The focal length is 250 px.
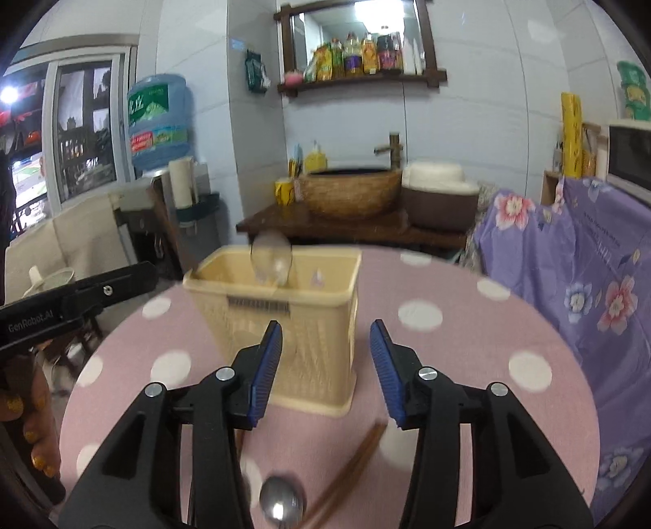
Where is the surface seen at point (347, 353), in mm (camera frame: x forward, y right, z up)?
(190, 17, -72)

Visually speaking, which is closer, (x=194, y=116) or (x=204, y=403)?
(x=204, y=403)

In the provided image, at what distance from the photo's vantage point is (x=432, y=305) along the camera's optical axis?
1.230ft

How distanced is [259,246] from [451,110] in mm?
1075

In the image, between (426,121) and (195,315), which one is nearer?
(195,315)

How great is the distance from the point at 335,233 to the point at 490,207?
0.494m

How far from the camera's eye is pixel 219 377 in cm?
7.2

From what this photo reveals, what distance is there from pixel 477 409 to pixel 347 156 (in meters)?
1.161

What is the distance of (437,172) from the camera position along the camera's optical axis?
0.573 metres

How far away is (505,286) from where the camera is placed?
0.549 m

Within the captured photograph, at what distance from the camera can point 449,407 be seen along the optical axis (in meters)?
0.061

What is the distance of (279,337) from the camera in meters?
0.114

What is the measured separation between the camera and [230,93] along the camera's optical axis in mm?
734

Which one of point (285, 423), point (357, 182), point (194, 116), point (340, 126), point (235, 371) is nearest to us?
point (235, 371)

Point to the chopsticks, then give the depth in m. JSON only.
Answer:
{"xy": [349, 472], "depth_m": 0.161}

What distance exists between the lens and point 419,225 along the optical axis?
0.680 metres

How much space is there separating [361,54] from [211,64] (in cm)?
61.6

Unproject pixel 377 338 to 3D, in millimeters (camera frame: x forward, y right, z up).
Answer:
(110, 24, -35)
